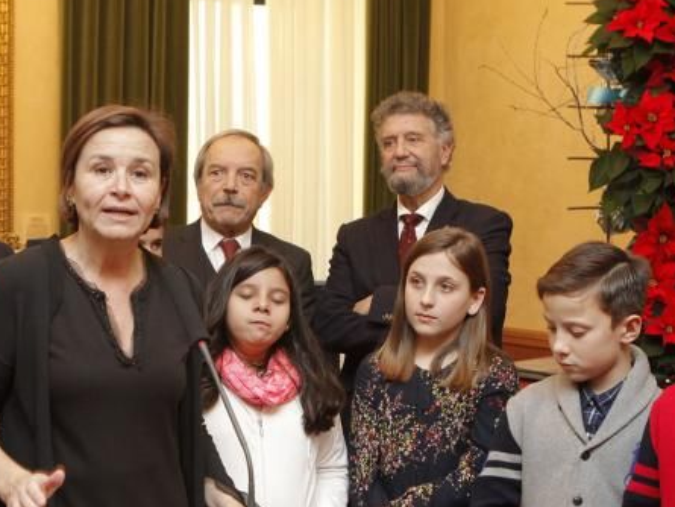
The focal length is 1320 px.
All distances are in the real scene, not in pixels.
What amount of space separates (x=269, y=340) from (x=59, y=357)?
99cm

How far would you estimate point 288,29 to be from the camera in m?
7.54

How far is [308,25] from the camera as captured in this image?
760 centimetres

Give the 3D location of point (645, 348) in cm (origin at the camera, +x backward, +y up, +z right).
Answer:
(-318, -22, 71)

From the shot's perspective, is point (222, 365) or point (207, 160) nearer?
point (222, 365)

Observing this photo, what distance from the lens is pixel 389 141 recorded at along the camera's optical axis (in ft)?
12.3

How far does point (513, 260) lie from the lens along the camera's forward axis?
7.37m

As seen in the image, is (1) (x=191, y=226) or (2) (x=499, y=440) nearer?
(2) (x=499, y=440)

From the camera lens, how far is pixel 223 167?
11.7ft

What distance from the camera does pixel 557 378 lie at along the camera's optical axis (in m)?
2.80

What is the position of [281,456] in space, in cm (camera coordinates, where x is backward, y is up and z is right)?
(-285, -44, -12)

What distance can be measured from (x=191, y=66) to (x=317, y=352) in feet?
14.7

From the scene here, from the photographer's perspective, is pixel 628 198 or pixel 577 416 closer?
pixel 577 416

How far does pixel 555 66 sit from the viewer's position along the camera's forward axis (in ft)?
22.8

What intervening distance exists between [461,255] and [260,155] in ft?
2.86

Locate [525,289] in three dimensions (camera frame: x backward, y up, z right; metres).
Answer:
(-7.33, -0.20, 1.01)

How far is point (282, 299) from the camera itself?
9.63ft

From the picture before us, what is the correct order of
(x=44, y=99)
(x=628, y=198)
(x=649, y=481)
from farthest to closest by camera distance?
(x=44, y=99) > (x=628, y=198) > (x=649, y=481)

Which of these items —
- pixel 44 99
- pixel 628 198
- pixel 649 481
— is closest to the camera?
pixel 649 481

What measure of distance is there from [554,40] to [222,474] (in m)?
5.28

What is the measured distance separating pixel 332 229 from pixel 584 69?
67.1 inches

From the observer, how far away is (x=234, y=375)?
2886mm

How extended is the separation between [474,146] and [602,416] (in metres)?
5.05
